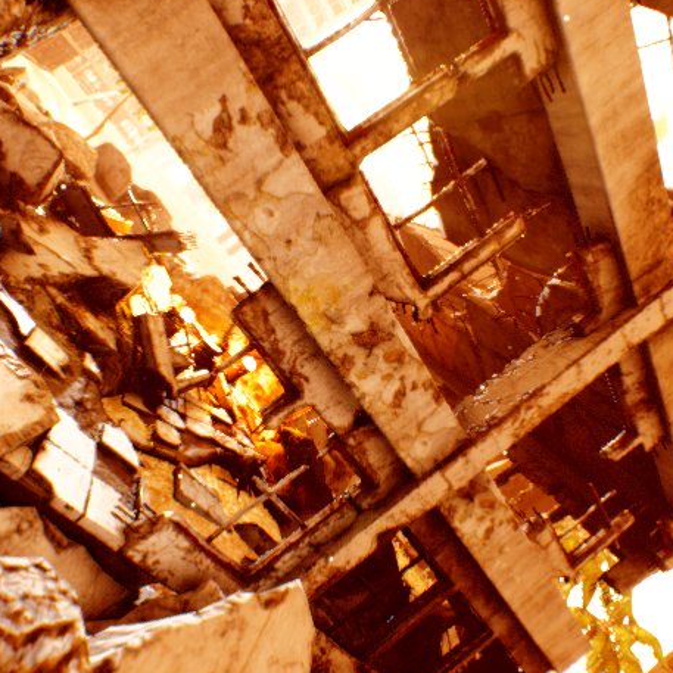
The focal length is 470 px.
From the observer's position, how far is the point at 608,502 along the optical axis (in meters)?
9.06

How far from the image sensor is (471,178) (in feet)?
22.1

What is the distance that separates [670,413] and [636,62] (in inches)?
164

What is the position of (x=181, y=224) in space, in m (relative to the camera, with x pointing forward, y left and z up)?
(63.76, 20.59, 15.01)

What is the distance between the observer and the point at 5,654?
1.91 meters

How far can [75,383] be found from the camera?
5337mm

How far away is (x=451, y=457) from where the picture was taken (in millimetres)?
4787

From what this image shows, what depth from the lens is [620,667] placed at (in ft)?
76.2

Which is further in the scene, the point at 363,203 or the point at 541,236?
the point at 541,236

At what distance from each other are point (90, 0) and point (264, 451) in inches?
358

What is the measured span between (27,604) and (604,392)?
7805 mm

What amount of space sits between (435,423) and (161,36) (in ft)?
12.4

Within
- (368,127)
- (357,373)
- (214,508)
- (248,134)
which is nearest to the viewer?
(248,134)

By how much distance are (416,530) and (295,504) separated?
15.6 feet

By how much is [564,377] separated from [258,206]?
3.60 meters

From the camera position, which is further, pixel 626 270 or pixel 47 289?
pixel 47 289

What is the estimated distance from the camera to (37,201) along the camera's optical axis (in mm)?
7399

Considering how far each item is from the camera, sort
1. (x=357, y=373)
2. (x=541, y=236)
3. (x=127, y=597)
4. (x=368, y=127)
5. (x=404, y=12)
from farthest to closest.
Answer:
1. (x=541, y=236)
2. (x=404, y=12)
3. (x=127, y=597)
4. (x=357, y=373)
5. (x=368, y=127)

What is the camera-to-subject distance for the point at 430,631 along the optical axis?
27.5 feet

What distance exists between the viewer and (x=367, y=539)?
477cm

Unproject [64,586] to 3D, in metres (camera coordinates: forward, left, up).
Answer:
(2.41, 1.36, -1.25)

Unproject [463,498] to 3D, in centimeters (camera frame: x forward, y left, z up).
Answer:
(513, -140, -177)

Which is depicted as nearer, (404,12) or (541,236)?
(404,12)
